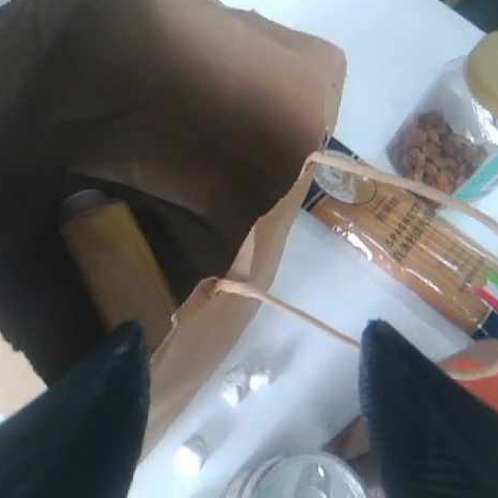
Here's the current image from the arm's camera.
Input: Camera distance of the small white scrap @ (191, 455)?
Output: 39.0 cm
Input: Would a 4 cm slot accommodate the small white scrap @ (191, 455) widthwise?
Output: Yes
